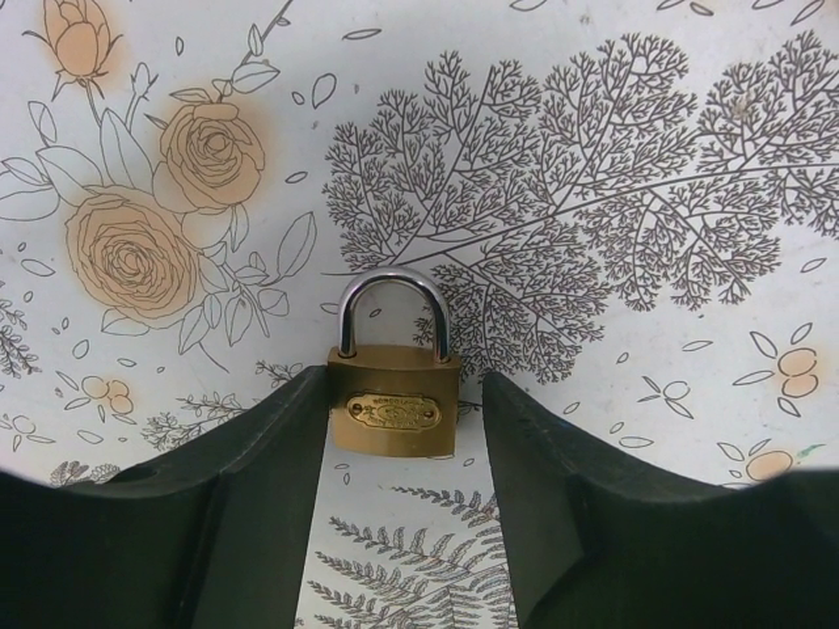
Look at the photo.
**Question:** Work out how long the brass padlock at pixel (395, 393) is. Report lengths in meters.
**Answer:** Best guess, 0.055 meters.

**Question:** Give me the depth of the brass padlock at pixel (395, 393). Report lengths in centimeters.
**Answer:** About 14.2 centimeters from the camera.

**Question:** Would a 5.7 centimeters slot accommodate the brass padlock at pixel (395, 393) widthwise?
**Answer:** Yes

